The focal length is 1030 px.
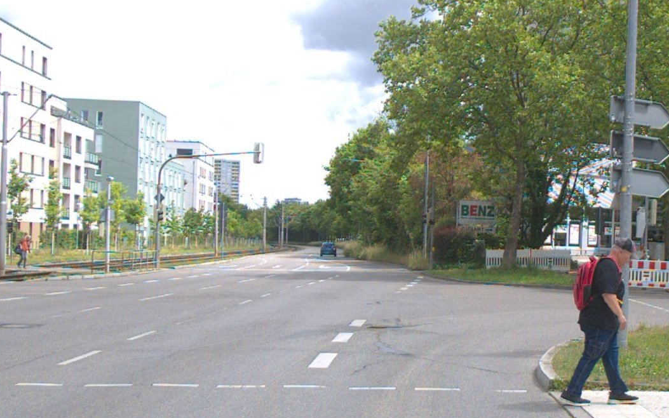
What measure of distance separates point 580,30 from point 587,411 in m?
37.3

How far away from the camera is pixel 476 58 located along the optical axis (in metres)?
42.1

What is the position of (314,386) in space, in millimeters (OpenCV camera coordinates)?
(-207, 1805, 10960)

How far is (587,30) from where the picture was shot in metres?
42.1

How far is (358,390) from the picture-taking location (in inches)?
428

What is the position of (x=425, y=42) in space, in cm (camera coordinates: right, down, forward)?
(409, -714, 4627)

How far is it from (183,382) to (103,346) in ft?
13.2

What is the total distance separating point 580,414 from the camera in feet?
30.0

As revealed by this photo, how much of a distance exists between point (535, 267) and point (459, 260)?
9.04 m

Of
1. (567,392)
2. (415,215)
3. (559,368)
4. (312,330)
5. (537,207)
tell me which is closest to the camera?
(567,392)

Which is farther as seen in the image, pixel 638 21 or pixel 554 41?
pixel 554 41

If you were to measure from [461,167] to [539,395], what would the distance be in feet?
135

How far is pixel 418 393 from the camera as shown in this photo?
1058 cm

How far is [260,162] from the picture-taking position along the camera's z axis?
176ft

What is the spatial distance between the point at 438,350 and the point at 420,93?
89.0 ft

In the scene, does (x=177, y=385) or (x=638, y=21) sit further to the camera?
(x=638, y=21)

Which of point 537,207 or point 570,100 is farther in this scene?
point 537,207

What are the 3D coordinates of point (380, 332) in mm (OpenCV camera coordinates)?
(769, 1979, 17228)

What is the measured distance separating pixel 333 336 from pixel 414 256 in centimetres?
4627

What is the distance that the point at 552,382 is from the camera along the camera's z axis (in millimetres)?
10827

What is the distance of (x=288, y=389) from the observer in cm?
1077

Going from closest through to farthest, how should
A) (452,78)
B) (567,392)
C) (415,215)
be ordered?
1. (567,392)
2. (452,78)
3. (415,215)

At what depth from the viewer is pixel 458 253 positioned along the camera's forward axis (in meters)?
54.2
